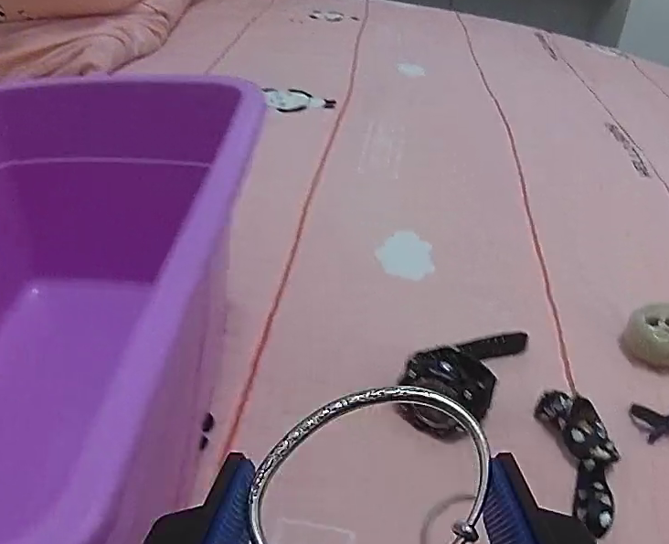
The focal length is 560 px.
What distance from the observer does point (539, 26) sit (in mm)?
2622

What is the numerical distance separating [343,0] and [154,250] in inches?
49.20

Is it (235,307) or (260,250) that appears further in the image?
(260,250)

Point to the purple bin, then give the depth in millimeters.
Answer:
[115,85], 375 millimeters

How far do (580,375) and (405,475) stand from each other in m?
0.187

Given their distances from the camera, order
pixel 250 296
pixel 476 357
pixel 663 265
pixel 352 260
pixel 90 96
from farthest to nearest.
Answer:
pixel 663 265
pixel 352 260
pixel 250 296
pixel 476 357
pixel 90 96

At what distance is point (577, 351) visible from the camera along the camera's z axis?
45.2cm

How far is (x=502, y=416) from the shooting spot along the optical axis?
392 millimetres

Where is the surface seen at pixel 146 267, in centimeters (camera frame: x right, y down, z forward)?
(-16.0, -0.6, 45.9)

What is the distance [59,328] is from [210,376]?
15.5cm

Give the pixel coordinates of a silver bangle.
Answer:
(371, 396)

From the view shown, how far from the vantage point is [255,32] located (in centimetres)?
113.2

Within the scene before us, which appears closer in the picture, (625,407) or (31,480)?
(31,480)

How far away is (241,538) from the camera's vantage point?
0.344 feet

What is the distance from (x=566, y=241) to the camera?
589 mm

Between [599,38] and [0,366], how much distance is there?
2.792 meters

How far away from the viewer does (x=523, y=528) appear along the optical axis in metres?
0.085

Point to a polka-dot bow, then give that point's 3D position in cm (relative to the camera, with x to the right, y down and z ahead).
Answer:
[586, 455], at (17.5, 12.6, 34.8)

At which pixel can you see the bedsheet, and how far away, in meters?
[417,172], 0.676 meters

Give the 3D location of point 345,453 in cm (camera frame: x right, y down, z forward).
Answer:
(0.6, 12.0, 35.7)

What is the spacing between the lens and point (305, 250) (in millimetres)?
530
